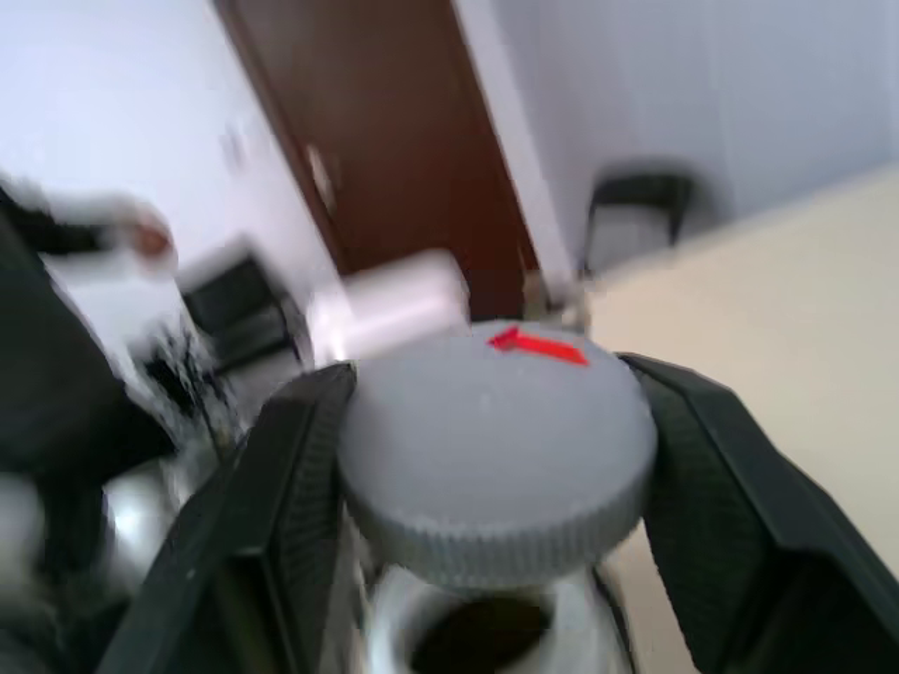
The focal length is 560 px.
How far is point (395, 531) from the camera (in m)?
0.072
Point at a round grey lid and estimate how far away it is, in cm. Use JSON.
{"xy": [495, 466], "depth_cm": 7.7}
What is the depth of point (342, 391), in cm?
9.0
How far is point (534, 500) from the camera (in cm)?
7.2
